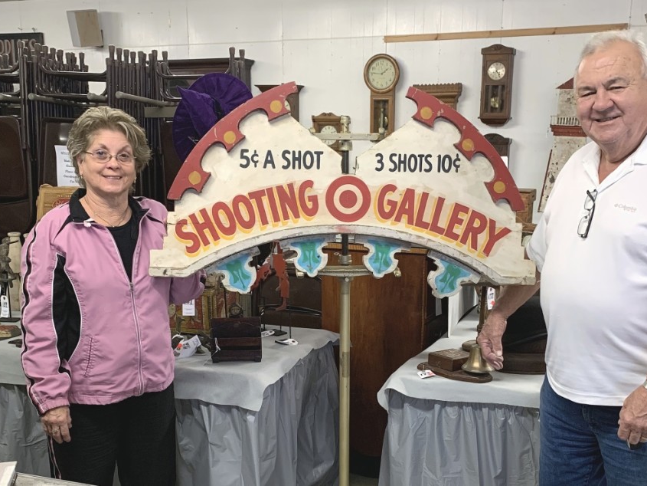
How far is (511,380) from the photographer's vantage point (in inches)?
76.4

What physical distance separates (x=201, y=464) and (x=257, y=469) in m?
0.21

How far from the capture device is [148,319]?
1.72 metres

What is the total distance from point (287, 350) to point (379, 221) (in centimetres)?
96

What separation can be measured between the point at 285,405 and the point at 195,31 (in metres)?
4.51

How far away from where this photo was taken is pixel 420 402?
199 cm

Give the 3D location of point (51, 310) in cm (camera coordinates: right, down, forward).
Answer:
(-75, 19, 166)

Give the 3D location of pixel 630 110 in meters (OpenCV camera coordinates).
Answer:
(0.65, -0.28, 1.22)

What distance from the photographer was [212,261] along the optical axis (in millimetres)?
1537

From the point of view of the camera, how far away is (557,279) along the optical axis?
1342mm

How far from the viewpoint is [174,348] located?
88.8 inches

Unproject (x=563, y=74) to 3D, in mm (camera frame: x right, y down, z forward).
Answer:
(1922, -1344, 4631)

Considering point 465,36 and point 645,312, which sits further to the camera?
point 465,36

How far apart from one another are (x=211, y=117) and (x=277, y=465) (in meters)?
1.25

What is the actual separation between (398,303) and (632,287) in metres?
1.32

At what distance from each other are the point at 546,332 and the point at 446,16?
361 centimetres

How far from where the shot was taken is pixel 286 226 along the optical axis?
1500mm

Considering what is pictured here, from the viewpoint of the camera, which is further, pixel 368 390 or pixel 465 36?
pixel 465 36

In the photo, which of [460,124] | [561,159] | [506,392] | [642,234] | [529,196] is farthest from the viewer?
[561,159]

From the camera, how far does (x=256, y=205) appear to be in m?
1.51

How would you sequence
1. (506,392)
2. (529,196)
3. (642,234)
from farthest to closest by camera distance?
(529,196)
(506,392)
(642,234)

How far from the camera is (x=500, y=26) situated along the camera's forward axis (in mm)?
4761

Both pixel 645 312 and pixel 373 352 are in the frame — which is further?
pixel 373 352
